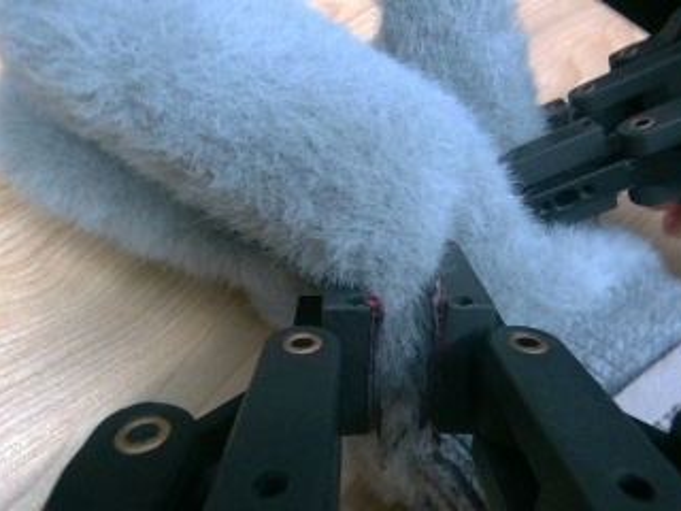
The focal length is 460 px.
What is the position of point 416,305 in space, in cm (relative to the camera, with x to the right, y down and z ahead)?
(1.4, 0.9, 8.6)

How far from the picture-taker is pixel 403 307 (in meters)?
0.09

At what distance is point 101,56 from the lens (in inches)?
3.26

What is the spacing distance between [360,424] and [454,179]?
0.163 ft

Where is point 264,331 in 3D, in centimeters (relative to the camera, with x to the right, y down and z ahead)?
(-2.2, 2.2, 13.2)

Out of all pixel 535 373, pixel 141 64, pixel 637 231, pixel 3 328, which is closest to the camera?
pixel 535 373

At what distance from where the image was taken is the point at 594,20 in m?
0.30

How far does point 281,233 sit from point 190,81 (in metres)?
0.03

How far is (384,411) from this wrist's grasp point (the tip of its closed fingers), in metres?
0.03

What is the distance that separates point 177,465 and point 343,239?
0.148ft

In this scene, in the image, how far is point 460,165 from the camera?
9.2 cm

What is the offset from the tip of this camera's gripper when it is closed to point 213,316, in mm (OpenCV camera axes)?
(-47, 10, 18)

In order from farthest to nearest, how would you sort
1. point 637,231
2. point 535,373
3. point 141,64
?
point 637,231, point 141,64, point 535,373

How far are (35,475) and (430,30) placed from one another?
0.13 metres

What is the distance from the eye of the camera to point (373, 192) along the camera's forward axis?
84mm

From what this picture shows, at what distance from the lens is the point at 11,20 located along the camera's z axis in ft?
0.27

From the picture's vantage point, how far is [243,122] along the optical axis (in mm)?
83

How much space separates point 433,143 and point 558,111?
60 millimetres

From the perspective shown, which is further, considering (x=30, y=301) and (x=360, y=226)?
(x=30, y=301)

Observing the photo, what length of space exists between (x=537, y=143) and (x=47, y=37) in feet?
0.34

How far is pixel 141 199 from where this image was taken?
0.10 m

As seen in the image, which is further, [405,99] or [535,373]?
[405,99]

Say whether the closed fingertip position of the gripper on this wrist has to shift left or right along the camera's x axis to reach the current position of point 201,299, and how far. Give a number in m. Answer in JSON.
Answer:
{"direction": "left", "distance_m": 0.051}

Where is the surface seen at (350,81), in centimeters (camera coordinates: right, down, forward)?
(0.2, -3.4, 9.0)

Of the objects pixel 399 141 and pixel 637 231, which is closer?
pixel 399 141

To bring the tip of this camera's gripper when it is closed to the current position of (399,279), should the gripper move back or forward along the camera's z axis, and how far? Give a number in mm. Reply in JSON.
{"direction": "back", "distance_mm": 29}

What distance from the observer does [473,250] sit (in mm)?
99
